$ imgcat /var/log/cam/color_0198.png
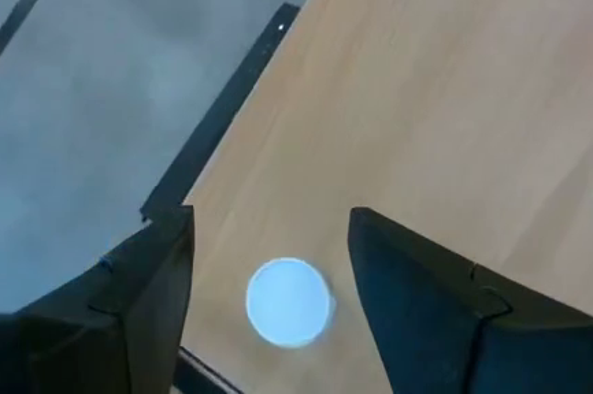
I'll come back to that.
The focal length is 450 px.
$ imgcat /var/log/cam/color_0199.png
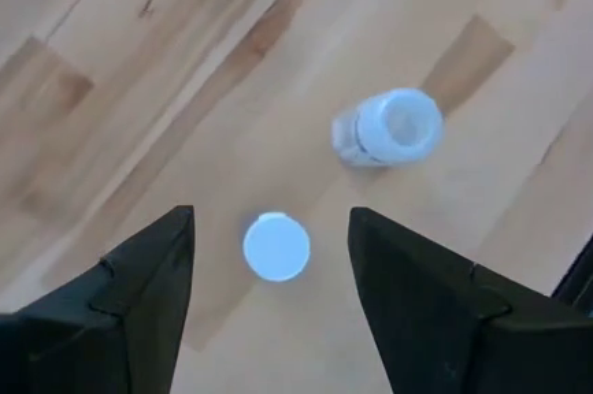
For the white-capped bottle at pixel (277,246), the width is 1.1 in.
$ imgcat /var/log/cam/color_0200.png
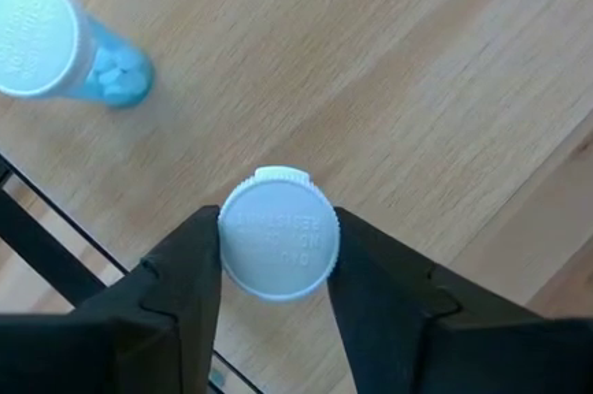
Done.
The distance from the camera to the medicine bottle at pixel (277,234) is 3.8 in.
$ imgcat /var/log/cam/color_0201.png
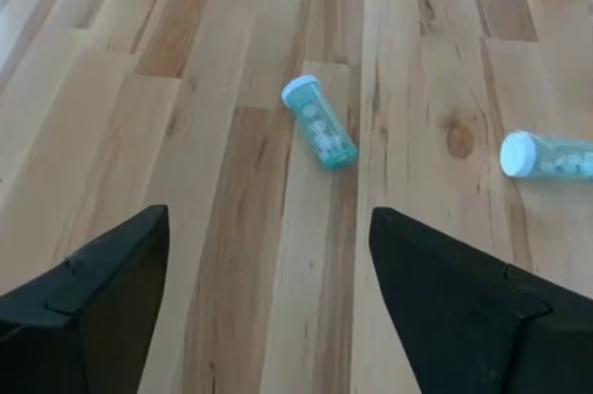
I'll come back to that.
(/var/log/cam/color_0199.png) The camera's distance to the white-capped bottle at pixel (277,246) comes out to 7.3 in.
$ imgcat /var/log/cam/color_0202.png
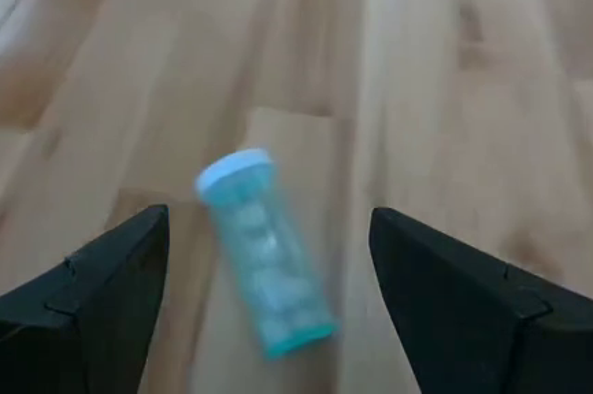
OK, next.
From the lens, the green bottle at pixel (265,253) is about 5.7 in away.
